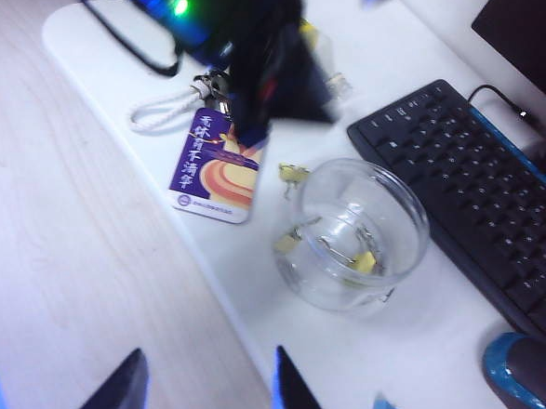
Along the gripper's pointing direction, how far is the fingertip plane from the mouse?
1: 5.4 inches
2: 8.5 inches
1
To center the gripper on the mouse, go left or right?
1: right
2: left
1
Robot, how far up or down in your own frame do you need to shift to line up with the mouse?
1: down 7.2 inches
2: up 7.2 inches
1
